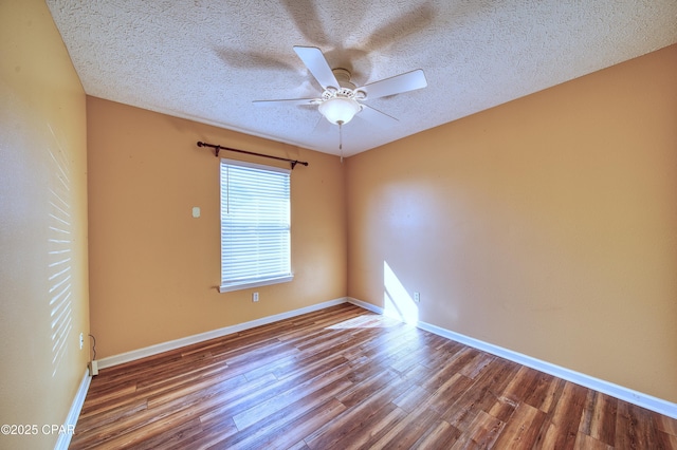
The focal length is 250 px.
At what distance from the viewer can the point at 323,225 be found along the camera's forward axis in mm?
3951

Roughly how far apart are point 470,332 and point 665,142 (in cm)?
217

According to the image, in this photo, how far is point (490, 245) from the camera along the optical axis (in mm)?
2559

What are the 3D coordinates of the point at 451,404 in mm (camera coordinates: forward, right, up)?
(1830, 829, -1319)

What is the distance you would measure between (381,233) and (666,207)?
2.58 meters

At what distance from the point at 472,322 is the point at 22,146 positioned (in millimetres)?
3557

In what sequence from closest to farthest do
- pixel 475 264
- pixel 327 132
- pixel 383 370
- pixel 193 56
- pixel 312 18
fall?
pixel 312 18 < pixel 193 56 < pixel 383 370 < pixel 475 264 < pixel 327 132

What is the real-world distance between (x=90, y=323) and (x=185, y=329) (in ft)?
2.57

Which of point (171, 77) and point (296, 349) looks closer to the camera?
point (171, 77)

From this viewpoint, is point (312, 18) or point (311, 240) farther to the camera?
point (311, 240)

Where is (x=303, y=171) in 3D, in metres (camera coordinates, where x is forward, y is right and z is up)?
(3.71, -0.53, 0.80)

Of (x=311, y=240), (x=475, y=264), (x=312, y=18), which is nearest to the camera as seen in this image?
(x=312, y=18)

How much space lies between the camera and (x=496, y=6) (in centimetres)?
139

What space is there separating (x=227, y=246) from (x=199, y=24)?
2.19m

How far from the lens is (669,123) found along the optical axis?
170 cm

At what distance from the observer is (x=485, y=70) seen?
76.0 inches

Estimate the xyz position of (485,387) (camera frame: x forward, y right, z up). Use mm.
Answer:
(2018, 1188, -1317)

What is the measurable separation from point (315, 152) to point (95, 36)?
2.59m

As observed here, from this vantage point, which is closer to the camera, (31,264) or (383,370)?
(31,264)

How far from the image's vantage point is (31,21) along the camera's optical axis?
118 centimetres

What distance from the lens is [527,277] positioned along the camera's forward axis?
7.61 ft

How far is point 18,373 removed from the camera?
1.01 m

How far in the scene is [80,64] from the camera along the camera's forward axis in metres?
1.82
